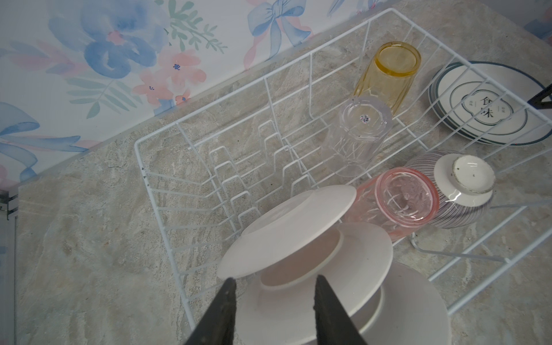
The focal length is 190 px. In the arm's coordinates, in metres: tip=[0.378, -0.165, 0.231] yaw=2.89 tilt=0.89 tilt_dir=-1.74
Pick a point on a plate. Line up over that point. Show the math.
Plate: at (274, 314)
Spot straight below the gripper: (280, 279)
Offset right in the picture ≈ -0.004 m
Offset up in the picture ≈ -0.023 m
Picture right, in the arm's axes = (cos(yaw), sin(yaw)) = (cos(2.89), sin(2.89)) = (-0.969, 0.249)
Picture up, in the arm's axes = (-sin(yaw), cos(yaw)) = (-0.249, -0.969)
Move = offset right × picture right + offset up × picture up = -0.004 × (-0.969, 0.249) + (-0.023) × (-0.249, -0.969) = (0.010, 0.021) m
New position = tip + move = (0.378, -0.165) + (0.010, 0.021) = (0.388, -0.144) m
Distance to move = √(0.010² + 0.021²) = 0.023 m
Lined up to begin with (within 0.02 m)? 0.023 ≥ 0.02, so no
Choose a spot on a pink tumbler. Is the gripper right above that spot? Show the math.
Pink tumbler: at (395, 203)
Spot straight below the gripper: (280, 279)
Offset right in the picture ≈ 0.126 m
Offset up in the picture ≈ 0.067 m
Picture right, in the arm's axes = (cos(yaw), sin(yaw)) = (cos(2.89), sin(2.89)) = (-0.969, 0.249)
Picture up, in the arm's axes = (-sin(yaw), cos(yaw)) = (-0.249, -0.969)
Move = offset right × picture right + offset up × picture up = 0.126 × (-0.969, 0.249) + 0.067 × (-0.249, -0.969) = (-0.139, -0.034) m
New position = tip + move = (0.378, -0.165) + (-0.139, -0.034) = (0.239, -0.199) m
Distance to move = √((-0.139)² + (-0.034)²) = 0.143 m
Lined up (within 0.02 m)? 0.143 ≥ 0.02, so no
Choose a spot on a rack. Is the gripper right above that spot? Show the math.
Rack: at (227, 162)
Spot straight below the gripper: (280, 279)
Offset right in the picture ≈ -0.101 m
Offset up in the picture ≈ 0.183 m
Picture right, in the arm's axes = (cos(yaw), sin(yaw)) = (cos(2.89), sin(2.89)) = (-0.969, 0.249)
Picture up, in the arm's axes = (-sin(yaw), cos(yaw)) = (-0.249, -0.969)
Move = offset right × picture right + offset up × picture up = -0.101 × (-0.969, 0.249) + 0.183 × (-0.249, -0.969) = (0.052, -0.202) m
New position = tip + move = (0.378, -0.165) + (0.052, -0.202) = (0.430, -0.367) m
Distance to move = √(0.052² + (-0.202)²) = 0.209 m
Lined up (within 0.02 m)? 0.209 ≥ 0.02, so no
